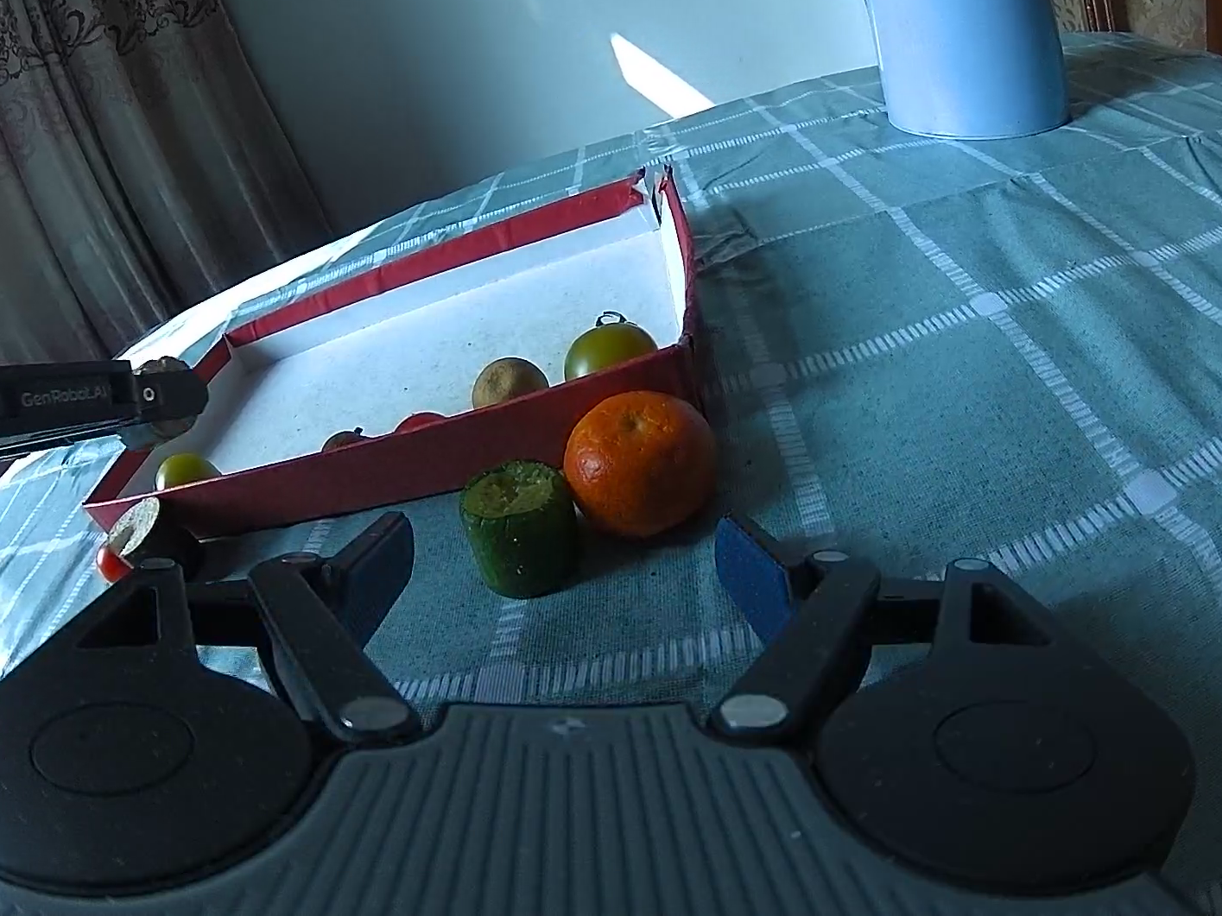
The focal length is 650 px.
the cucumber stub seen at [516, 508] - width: 0.030 m
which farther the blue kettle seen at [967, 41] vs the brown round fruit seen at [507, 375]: the blue kettle
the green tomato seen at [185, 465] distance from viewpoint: 0.265 m
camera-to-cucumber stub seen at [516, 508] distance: 0.170 m
